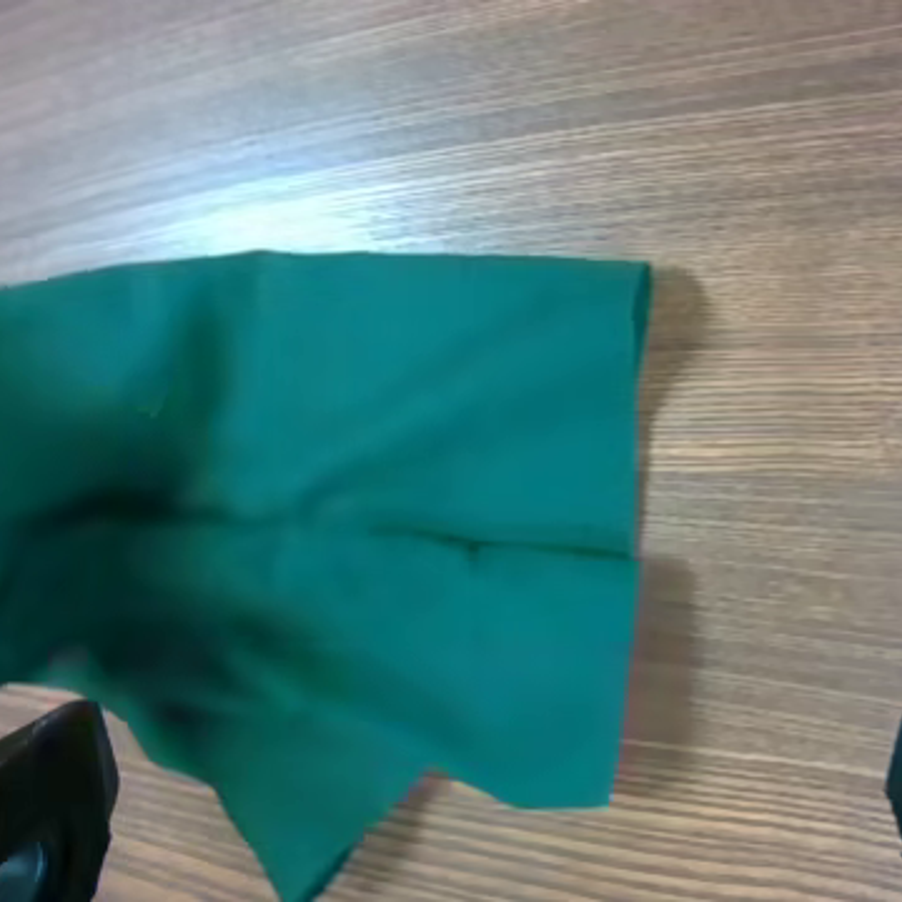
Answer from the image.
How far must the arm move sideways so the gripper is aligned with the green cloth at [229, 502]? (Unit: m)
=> Close to 0.155 m to the left.
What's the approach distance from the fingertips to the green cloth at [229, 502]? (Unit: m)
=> About 0.303 m, forward only.
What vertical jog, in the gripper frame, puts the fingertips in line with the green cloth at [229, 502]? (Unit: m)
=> Shift 0.131 m down.
